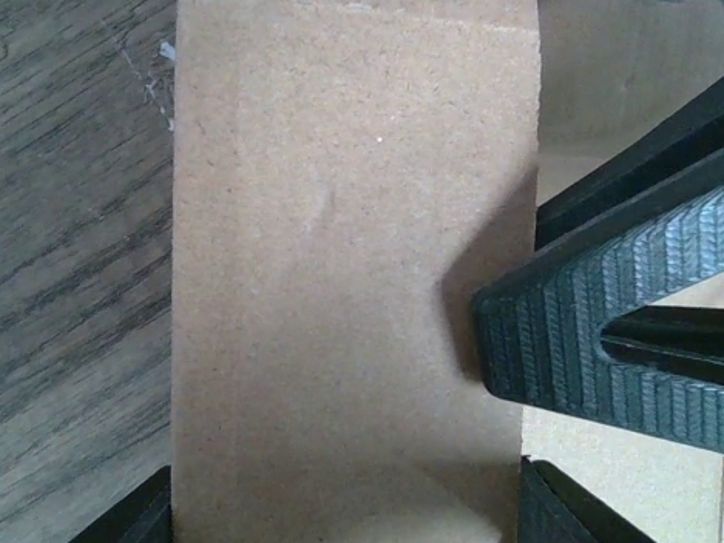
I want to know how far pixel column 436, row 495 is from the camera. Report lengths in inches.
3.3 inches.
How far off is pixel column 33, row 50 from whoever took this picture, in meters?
0.153 meters.
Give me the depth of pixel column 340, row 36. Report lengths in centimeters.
7.7 centimeters.
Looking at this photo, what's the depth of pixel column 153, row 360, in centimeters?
16.1 centimeters.
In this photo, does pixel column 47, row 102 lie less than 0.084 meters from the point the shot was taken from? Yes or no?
No.
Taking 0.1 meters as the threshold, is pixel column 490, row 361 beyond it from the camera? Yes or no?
No.
